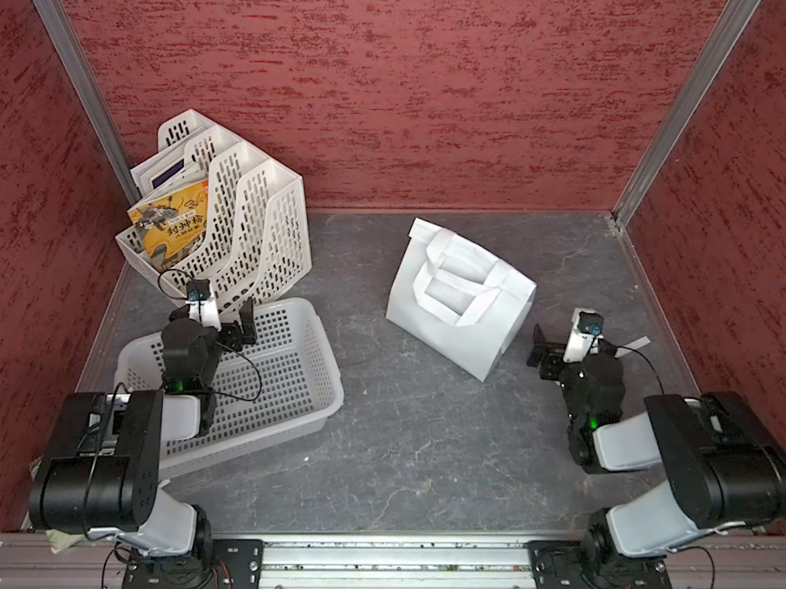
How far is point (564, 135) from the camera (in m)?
1.096
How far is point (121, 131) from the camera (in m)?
1.086
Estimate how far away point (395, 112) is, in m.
1.045
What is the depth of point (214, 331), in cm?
82.5
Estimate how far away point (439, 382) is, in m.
0.950
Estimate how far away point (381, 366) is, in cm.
97.2
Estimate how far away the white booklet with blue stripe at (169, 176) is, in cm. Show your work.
Endpoints: (135, 188), (203, 164)
True span ≈ 13.8 cm
Span in the image = √((203 − 135)² + (188 − 164)²) = 72 px
Focal length ≈ 500 px
Distance from the camera = focal length × true span / span in the image = 500 × 13.8 / 72 = 95.8 cm
